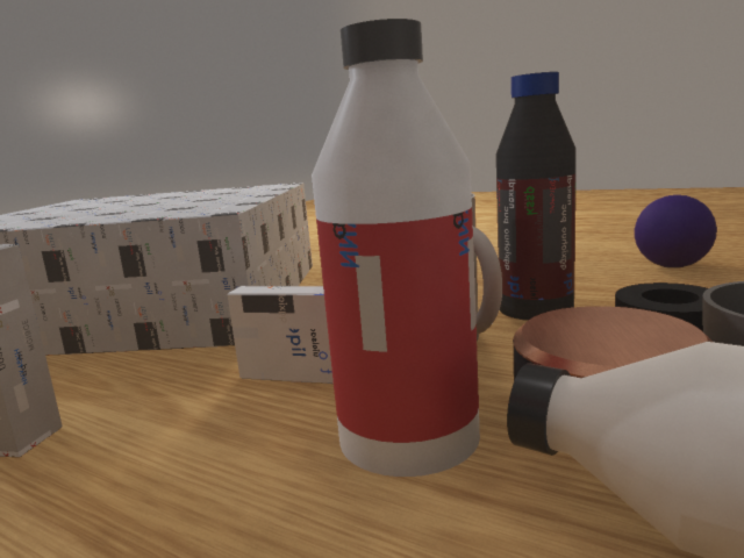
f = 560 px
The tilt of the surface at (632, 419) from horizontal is 58°.
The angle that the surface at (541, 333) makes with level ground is 0°.
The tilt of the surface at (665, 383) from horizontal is 39°.
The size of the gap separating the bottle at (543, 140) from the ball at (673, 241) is 10.7 cm.
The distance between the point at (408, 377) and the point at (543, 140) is 21.1 cm.
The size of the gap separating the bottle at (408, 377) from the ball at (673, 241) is 28.3 cm.
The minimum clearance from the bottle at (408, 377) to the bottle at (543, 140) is 13.3 cm.
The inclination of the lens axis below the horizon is 14°.
